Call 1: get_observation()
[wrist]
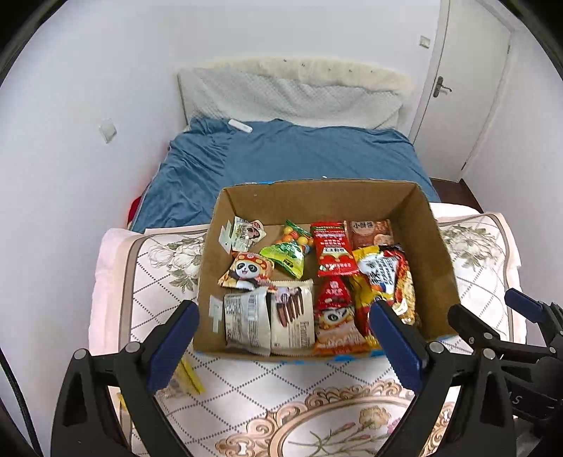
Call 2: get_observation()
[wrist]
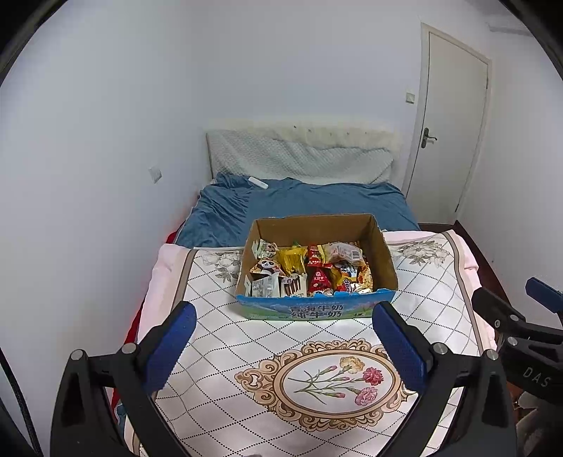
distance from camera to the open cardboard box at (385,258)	46.1cm
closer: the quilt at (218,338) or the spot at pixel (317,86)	the quilt at (218,338)
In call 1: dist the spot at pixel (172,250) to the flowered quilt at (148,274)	6.6cm
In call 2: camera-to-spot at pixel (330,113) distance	140.6cm
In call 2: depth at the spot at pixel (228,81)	126.0cm
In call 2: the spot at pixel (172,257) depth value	57.7cm
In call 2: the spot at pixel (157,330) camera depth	7.9cm
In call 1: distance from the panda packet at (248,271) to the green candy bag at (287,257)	6.8cm
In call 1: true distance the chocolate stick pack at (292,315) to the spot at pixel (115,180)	88.1cm
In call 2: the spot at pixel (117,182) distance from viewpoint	67.2cm
